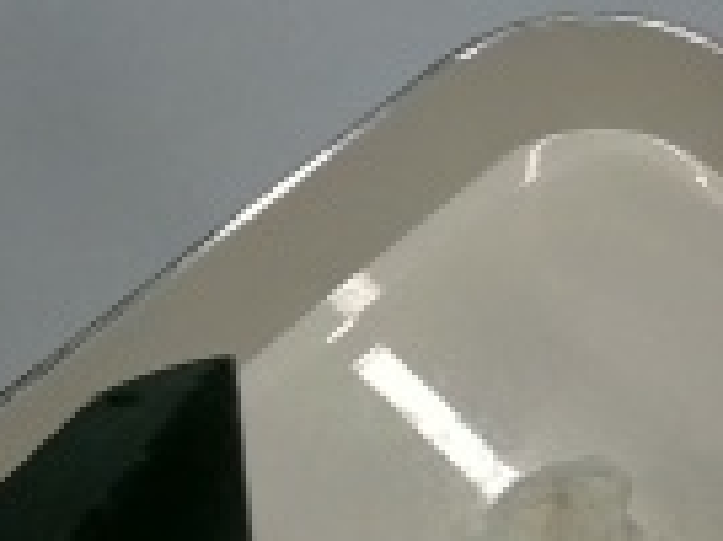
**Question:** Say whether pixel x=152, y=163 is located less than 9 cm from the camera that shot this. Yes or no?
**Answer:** no

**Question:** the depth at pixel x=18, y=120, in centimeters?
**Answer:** 22 cm

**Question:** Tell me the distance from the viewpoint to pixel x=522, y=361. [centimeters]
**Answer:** 16 cm

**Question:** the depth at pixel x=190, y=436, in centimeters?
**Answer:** 9 cm

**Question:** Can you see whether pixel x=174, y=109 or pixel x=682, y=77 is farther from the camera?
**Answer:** pixel x=174, y=109

